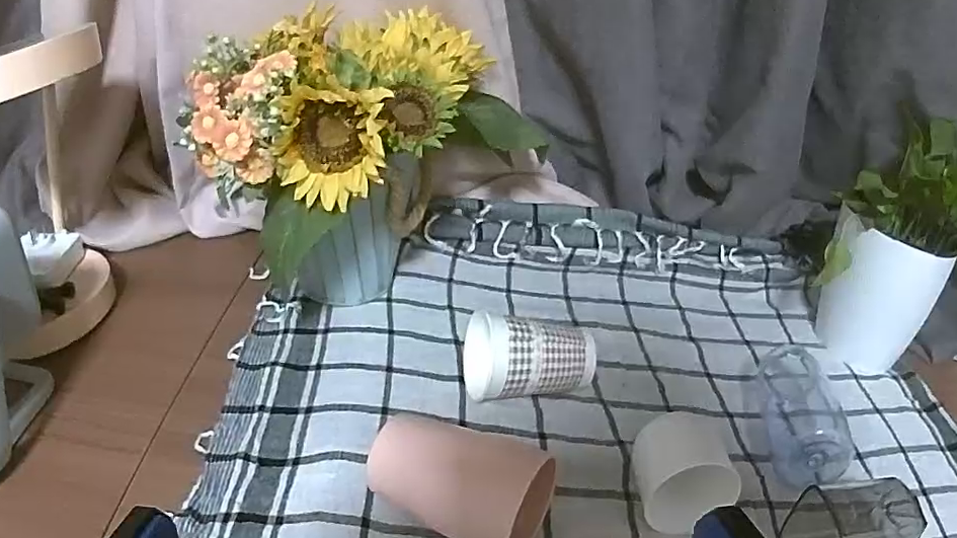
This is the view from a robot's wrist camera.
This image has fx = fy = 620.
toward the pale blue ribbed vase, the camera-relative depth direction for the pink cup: farther
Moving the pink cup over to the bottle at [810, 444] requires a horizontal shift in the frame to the right.
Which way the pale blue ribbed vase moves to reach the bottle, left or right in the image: right.
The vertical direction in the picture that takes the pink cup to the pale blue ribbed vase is up.
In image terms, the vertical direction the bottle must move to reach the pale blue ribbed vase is up.
